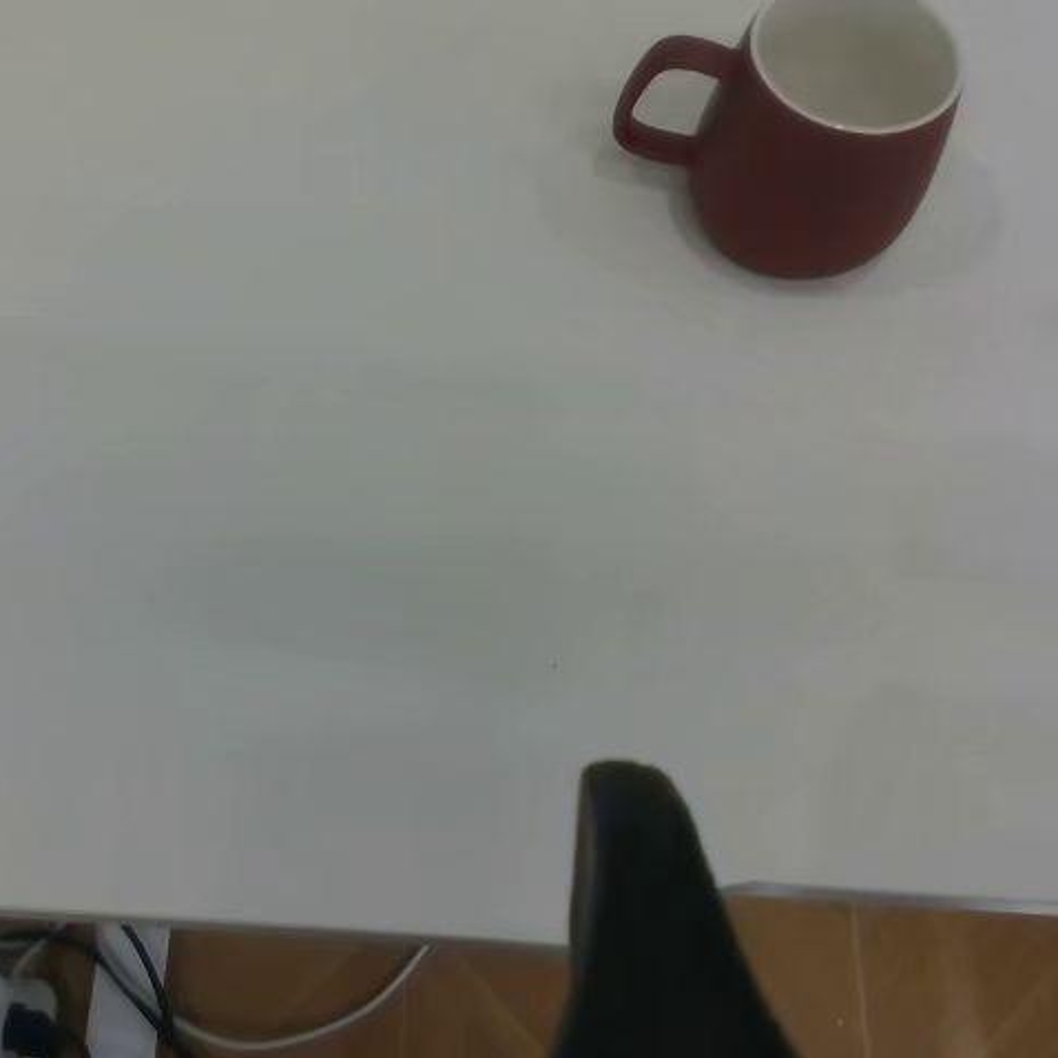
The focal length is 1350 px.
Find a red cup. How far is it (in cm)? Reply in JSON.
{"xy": [815, 149], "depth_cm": 48.6}
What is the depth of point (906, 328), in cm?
53.8
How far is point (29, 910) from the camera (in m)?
0.445
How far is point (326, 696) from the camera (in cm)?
47.4
